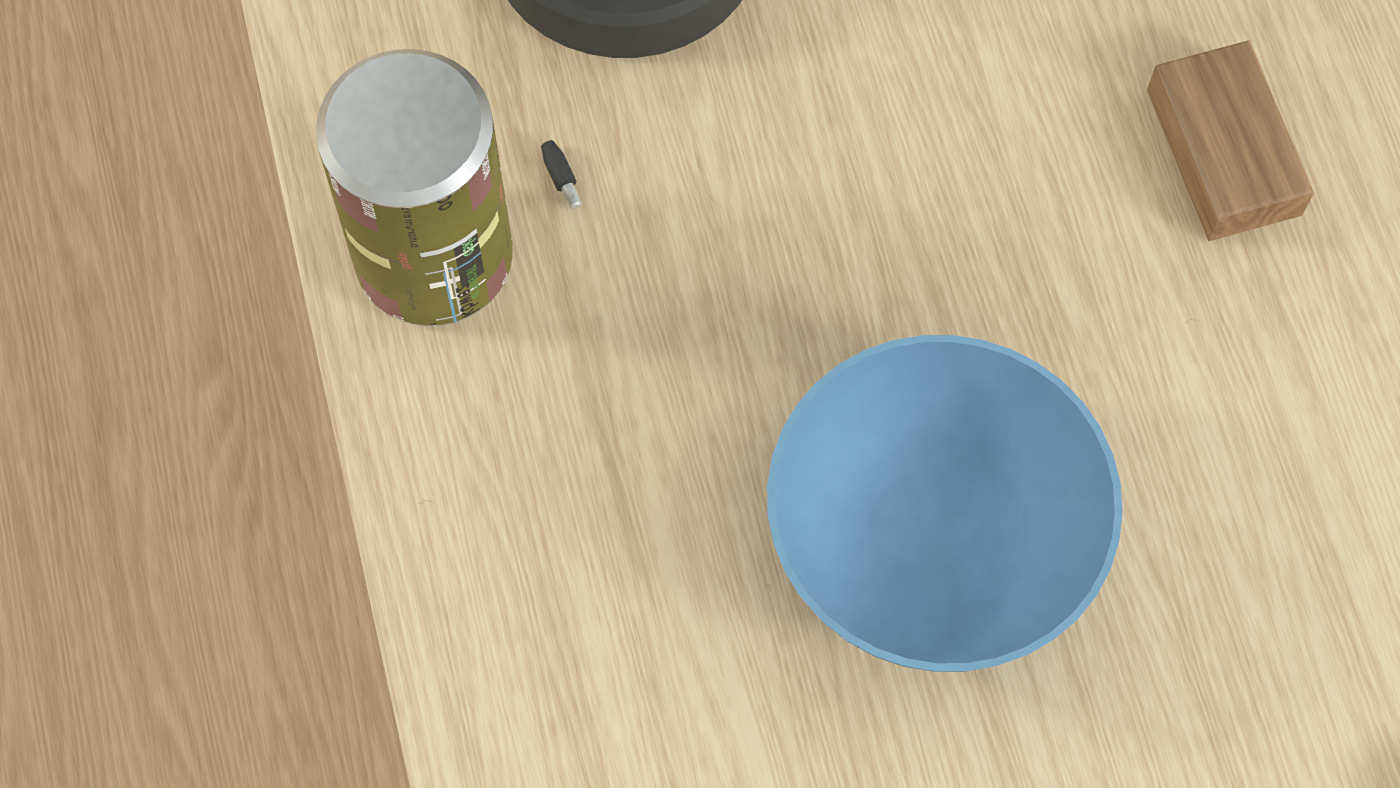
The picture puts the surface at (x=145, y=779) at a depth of 1923 mm.
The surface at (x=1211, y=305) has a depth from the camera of 1062 mm.
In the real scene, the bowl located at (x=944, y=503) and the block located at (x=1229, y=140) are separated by 195 mm, point to point.
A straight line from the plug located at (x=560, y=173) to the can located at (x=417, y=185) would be 136 mm long.
